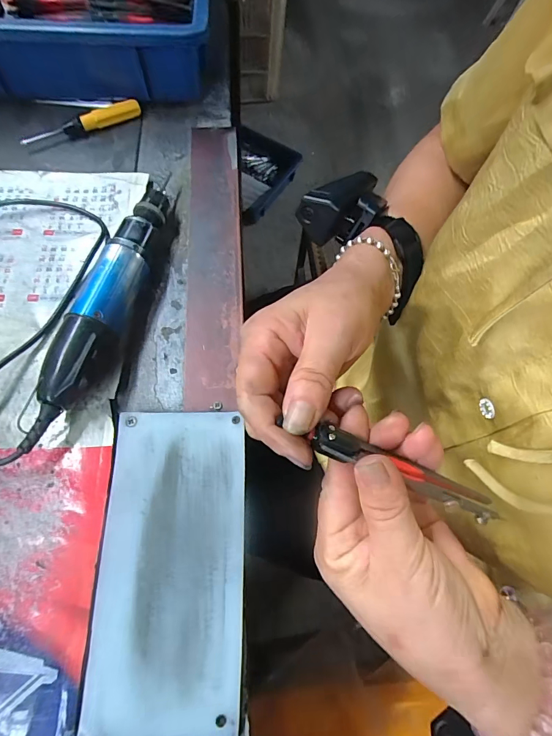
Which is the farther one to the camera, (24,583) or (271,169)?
(271,169)

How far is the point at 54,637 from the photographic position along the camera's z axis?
23.9cm

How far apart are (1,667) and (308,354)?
268mm

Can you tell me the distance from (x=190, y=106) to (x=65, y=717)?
54.6 cm

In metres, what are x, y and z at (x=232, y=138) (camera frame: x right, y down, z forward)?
(-0.047, -0.249, 0.416)

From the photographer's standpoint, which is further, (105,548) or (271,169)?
(271,169)

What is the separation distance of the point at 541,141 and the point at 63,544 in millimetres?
357

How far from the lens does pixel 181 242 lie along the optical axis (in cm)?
36.6

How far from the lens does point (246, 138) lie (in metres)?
1.26

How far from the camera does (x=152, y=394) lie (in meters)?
0.31

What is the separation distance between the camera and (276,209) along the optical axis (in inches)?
46.32

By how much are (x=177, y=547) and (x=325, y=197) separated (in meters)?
0.26

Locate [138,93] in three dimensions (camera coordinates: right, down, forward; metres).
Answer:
(-0.155, -0.309, 0.429)

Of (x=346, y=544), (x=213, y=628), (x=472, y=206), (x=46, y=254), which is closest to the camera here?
(x=346, y=544)

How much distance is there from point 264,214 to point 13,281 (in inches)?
36.84

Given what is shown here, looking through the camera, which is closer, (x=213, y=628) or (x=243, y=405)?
(x=243, y=405)

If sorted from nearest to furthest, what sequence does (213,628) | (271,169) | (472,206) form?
(472,206), (213,628), (271,169)

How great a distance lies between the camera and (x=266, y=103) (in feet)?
4.71

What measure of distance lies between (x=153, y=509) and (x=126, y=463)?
3.9 cm

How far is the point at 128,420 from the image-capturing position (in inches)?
11.39

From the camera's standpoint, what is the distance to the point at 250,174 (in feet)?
4.01

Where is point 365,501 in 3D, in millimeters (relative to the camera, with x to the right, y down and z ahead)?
(43, 64, 183)

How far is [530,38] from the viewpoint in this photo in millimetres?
208
